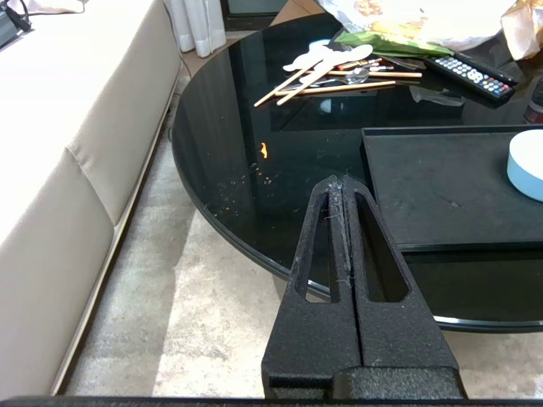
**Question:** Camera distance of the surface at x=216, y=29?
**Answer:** 89.7 in.

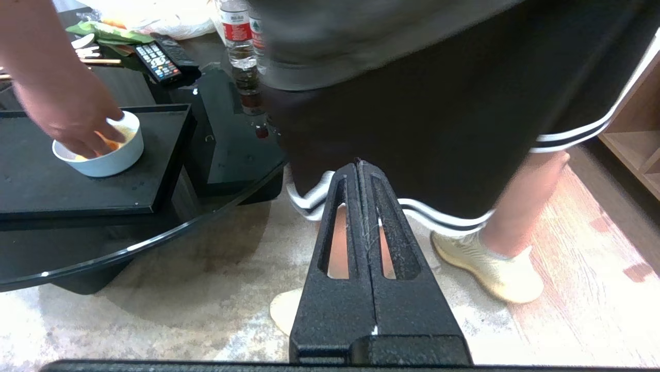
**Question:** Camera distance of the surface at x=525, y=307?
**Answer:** 32.2 in.

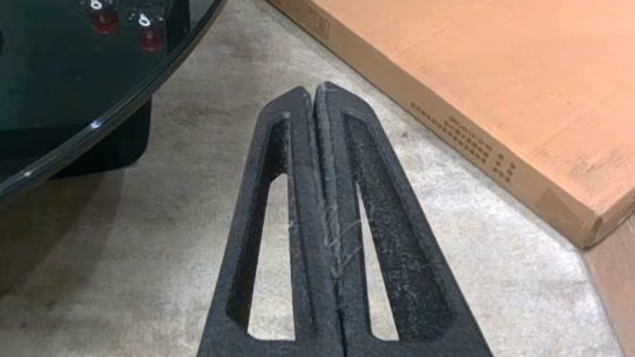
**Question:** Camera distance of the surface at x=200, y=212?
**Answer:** 38.3 in.

